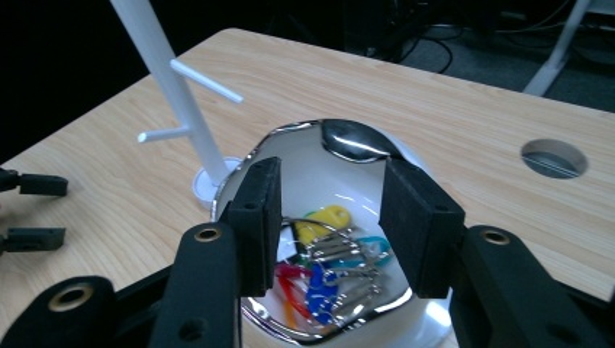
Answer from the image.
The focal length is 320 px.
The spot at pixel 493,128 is 0.0cm above the table.
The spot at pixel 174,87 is 12.2cm above the table.
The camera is 23.3cm above the table.
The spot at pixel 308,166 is 6.8cm above the table.
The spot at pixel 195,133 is 8.0cm above the table.
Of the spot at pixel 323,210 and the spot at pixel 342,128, the spot at pixel 323,210 is lower.
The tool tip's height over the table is 14.4cm.
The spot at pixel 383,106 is 0.0cm above the table.
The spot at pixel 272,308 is 6.5cm above the table.
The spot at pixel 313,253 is 5.1cm above the table.
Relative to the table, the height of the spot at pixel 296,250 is 4.9cm.
